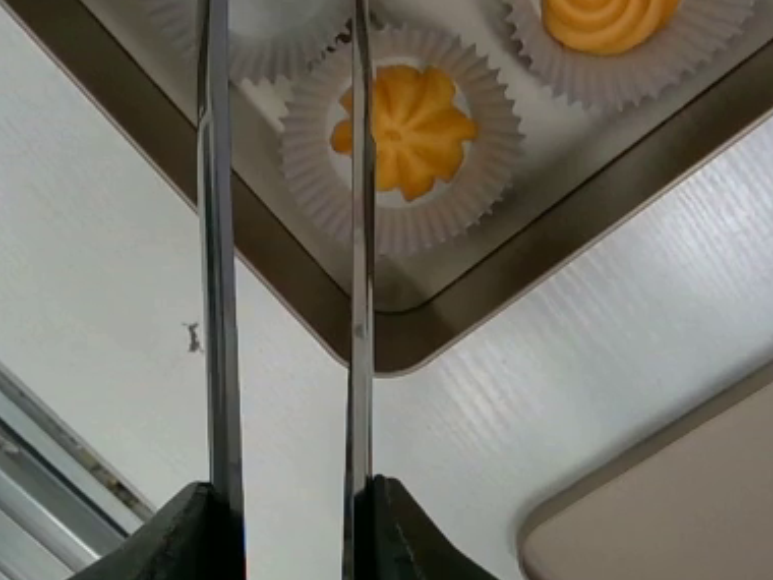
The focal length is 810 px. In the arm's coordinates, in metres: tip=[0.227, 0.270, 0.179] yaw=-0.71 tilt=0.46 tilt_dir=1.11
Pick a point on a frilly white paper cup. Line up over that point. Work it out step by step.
Frilly white paper cup: at (407, 228)
Where the gripper would land: (361, 271)
Error right in the image: about 0.016 m
Error up in the image: about 0.019 m
Image right, in the arm's axes = (cos(yaw), sin(yaw)) = (cos(-0.71), sin(-0.71)) = (0.758, -0.652)
Image up, in the arm's axes = (-sin(yaw), cos(yaw)) = (0.652, 0.758)
Move = error right * image right + error up * image up = 0.016 * (0.758, -0.652) + 0.019 * (0.652, 0.758) = (0.025, 0.004) m
Target = tip + move = (0.227, 0.270) + (0.025, 0.004) = (0.252, 0.274) m
Length of the move = sqrt(0.025^2 + 0.004^2) = 0.025 m
Lined up already (within 0.02 m)? 0.025 >= 0.02, so no
